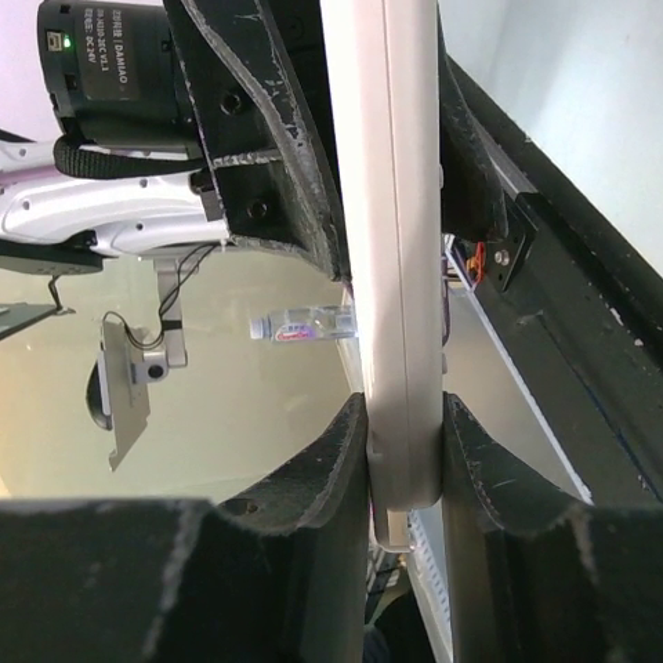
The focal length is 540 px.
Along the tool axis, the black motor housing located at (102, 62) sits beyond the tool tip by 13 centimeters.
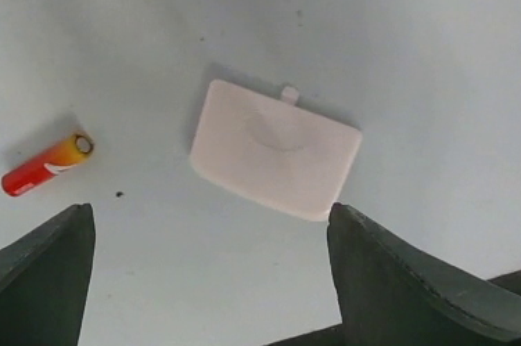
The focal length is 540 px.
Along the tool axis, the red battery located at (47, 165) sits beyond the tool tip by 4 centimeters.
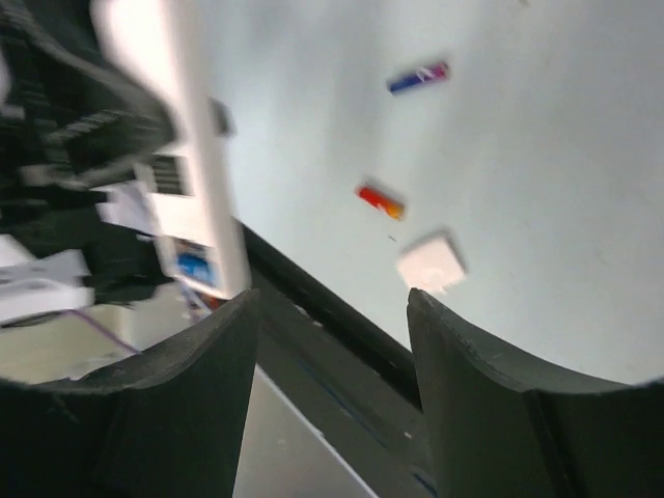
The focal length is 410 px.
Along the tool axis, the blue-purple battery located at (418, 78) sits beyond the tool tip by 18 centimeters.
